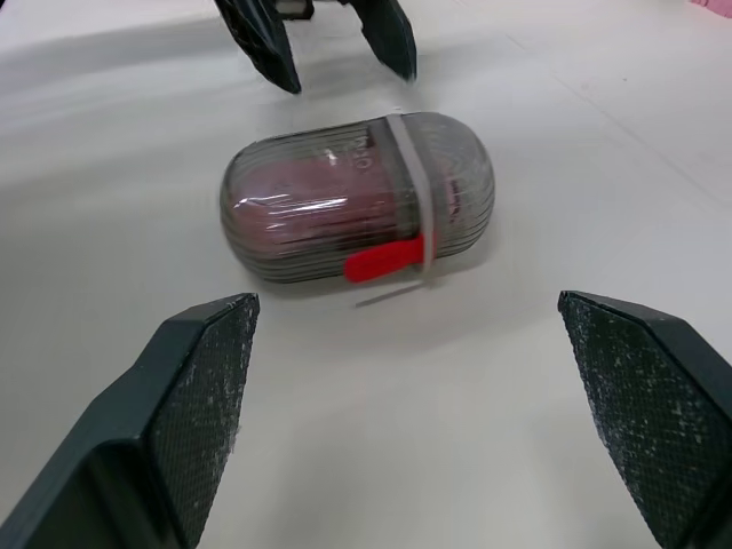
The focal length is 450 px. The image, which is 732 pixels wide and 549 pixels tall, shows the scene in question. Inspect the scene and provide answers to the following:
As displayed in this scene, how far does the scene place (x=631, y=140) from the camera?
0.866ft

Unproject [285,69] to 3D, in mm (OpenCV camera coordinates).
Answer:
(-40, -100, 214)

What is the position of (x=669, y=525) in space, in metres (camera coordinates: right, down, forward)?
(0.045, 0.037, 0.066)

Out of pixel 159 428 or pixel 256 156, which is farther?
pixel 256 156

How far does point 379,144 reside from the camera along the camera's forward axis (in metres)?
0.187

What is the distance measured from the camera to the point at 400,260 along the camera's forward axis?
182mm

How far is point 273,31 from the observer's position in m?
0.210

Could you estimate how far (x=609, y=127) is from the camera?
275 mm

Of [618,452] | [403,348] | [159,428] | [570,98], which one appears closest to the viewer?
[159,428]

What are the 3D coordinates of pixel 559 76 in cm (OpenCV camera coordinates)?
(13.6, -14.2, 31.6)

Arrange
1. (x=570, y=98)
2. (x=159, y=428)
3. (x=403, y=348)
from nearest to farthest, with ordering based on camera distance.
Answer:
(x=159, y=428) → (x=403, y=348) → (x=570, y=98)

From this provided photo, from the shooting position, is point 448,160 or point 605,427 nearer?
point 605,427

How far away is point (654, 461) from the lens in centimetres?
7.0

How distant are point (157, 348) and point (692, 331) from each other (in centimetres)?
8.5

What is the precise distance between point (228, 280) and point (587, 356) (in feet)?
0.509

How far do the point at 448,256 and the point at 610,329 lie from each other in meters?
0.122

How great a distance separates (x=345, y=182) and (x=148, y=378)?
12.6 cm

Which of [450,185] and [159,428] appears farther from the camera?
[450,185]

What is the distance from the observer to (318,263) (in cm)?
18.2

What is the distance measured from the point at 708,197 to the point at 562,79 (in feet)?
0.464

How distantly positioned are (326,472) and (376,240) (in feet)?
0.298

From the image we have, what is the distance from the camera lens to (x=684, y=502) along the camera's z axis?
6.3 centimetres

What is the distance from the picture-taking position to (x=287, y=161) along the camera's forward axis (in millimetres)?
184
